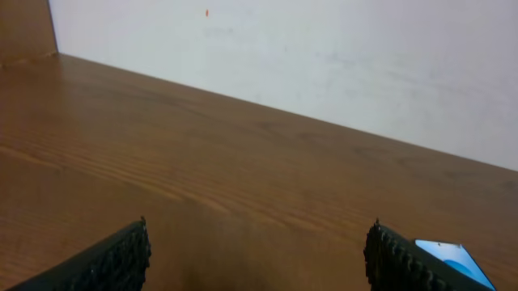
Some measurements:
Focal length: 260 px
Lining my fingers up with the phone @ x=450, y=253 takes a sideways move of 24.0 centimeters to the right.
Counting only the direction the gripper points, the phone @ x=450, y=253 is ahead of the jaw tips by 16.6 centimeters.
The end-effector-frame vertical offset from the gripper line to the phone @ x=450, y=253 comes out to 19.5 centimeters down.
